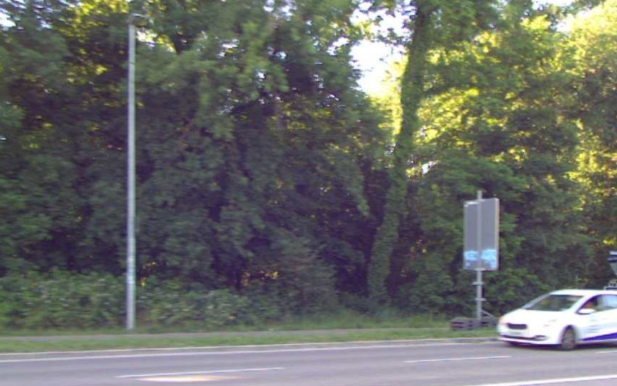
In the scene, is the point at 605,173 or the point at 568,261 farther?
the point at 605,173

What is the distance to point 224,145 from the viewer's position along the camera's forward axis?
23.0 meters

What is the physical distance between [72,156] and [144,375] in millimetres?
14401

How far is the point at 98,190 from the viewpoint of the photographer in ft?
72.9

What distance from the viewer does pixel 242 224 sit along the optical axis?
22.0m

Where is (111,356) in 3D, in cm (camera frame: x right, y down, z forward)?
(-379, 299, 1316)

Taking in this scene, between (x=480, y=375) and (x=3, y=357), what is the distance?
851 cm

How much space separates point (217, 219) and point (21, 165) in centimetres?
639

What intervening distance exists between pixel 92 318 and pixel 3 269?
3682 millimetres

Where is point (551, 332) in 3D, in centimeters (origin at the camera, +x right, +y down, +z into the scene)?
(616, 343, 1828)

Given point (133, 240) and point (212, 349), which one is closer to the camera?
point (212, 349)

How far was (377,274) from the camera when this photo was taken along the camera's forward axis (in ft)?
93.8

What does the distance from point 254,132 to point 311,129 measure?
5.43 meters

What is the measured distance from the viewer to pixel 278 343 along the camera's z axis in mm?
16318

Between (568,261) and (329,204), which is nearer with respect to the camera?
(568,261)

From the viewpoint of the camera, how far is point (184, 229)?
21.3 metres

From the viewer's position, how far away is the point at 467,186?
2709 centimetres

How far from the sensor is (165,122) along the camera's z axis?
73.0ft

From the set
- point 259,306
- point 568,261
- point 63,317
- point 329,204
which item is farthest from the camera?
point 329,204

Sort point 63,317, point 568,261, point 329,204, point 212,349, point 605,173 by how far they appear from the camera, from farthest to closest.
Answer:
point 605,173
point 329,204
point 568,261
point 63,317
point 212,349

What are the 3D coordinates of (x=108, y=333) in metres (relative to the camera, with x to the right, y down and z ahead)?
(-5.21, 3.45, 17.78)

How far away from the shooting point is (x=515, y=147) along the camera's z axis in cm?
3557

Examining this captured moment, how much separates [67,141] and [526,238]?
57.3 ft
